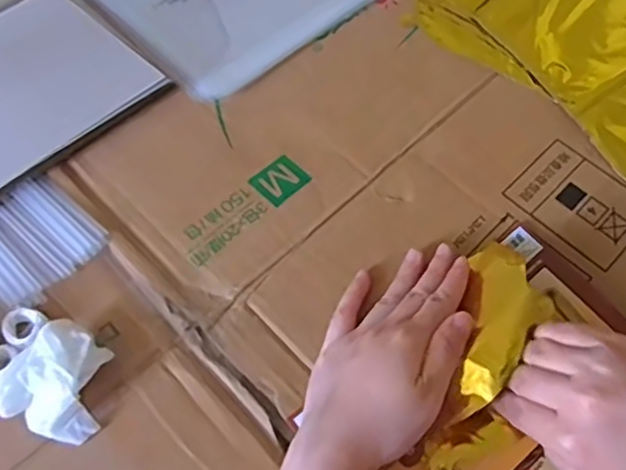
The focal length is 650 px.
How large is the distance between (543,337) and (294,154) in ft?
0.754

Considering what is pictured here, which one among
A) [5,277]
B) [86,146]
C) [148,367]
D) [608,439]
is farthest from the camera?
[86,146]

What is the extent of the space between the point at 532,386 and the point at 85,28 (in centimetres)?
46.1

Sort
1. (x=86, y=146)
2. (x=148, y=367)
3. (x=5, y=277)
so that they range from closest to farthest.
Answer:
(x=148, y=367)
(x=5, y=277)
(x=86, y=146)

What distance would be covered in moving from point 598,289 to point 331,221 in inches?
7.32

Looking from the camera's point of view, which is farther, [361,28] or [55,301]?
[361,28]

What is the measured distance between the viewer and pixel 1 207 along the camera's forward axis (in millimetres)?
513

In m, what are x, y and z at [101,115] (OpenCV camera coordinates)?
(-0.155, -0.094, 0.544)

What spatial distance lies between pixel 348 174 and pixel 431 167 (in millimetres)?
60

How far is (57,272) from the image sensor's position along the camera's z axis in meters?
0.478

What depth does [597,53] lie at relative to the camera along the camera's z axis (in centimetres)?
48.4

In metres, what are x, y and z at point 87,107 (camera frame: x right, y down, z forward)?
(-0.166, -0.100, 0.548)

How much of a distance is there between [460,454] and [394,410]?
0.219 ft

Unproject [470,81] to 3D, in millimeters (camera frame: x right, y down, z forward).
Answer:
(125, -122, 499)

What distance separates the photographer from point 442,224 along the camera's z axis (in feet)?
1.452

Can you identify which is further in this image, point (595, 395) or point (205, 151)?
point (205, 151)

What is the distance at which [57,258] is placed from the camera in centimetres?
48.4

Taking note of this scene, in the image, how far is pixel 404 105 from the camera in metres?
0.501

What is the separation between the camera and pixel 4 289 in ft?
1.558

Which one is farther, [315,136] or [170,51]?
[170,51]

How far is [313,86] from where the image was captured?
521mm

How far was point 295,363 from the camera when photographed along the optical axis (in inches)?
16.39

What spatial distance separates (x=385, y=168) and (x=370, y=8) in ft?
0.577
